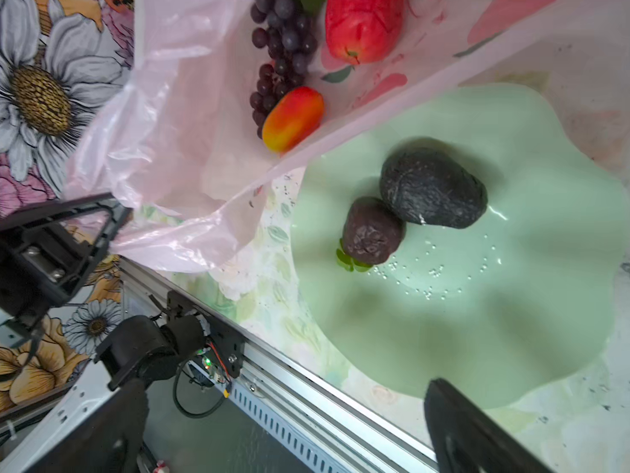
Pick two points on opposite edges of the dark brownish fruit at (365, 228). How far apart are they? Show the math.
Real size ≈ 5.0 cm
Endpoints: (346, 218), (398, 247)
Size in the image = sqrt((398 - 346)^2 + (247 - 218)^2) = 60 px
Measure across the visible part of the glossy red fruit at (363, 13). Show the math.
Real size ≈ 6.3 cm
Endpoints: (326, 13), (403, 13)
Size in the image = 403 - 326 = 77 px
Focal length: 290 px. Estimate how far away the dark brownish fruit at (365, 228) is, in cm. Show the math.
Distance from the camera = focal length * real size / size in the image = 290 * 5.0 / 60 = 24.2 cm
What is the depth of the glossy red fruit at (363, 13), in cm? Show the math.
Distance from the camera = focal length * real size / size in the image = 290 * 6.3 / 77 = 23.7 cm
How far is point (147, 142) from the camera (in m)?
0.186
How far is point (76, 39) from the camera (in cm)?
52.1
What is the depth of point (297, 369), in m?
0.385
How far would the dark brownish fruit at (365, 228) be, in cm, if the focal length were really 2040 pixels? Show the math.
Distance from the camera = focal length * real size / size in the image = 2040 * 5.0 / 60 = 170.0 cm
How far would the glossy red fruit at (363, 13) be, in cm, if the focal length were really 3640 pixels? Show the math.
Distance from the camera = focal length * real size / size in the image = 3640 * 6.3 / 77 = 297.8 cm
